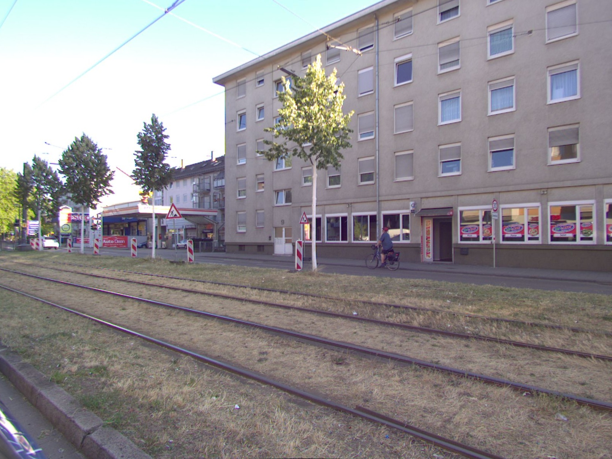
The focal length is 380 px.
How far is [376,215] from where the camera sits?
22.9 meters

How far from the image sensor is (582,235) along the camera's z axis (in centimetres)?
1647

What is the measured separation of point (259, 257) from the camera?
27951 mm

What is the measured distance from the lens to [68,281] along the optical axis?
12915 millimetres

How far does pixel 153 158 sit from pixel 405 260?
13.7m

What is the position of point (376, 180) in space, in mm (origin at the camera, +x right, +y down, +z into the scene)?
(4235, -2836, 22717)

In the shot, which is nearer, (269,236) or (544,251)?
(544,251)

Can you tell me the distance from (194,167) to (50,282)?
61624 millimetres

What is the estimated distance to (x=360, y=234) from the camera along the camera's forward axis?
29.6m

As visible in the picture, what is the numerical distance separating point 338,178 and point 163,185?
41.5 feet

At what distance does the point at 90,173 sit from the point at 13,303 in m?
20.6

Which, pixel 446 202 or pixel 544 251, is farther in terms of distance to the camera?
pixel 446 202

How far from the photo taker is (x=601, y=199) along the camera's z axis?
15951 mm

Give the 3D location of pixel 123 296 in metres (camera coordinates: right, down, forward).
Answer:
(-4.39, 1.56, 9.19)

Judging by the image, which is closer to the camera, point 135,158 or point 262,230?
point 135,158

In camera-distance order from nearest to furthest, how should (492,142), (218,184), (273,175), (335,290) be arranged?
(335,290) < (492,142) < (273,175) < (218,184)

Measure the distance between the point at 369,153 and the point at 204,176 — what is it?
142 ft

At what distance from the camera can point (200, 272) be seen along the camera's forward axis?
1525cm

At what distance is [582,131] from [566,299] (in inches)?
477

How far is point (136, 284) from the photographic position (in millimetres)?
11877

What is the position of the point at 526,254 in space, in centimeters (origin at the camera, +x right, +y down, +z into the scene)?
(1023, 111, 1774)

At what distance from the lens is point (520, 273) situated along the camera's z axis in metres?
15.7

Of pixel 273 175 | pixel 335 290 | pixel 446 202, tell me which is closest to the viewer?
pixel 335 290
